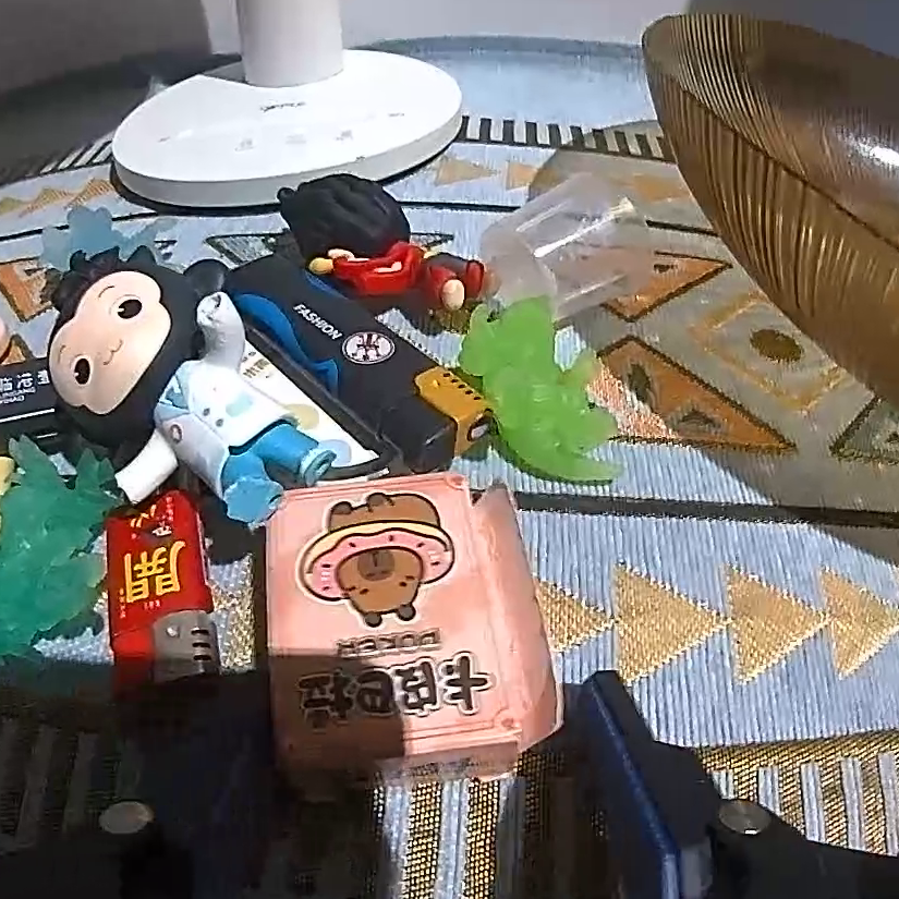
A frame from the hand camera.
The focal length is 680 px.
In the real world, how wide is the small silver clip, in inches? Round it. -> I can't find the small silver clip in this picture.
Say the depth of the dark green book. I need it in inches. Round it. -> I can't see the dark green book here.
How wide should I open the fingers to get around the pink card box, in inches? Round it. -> Roughly 2 inches
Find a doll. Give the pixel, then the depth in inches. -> column 134, row 363, 5 inches
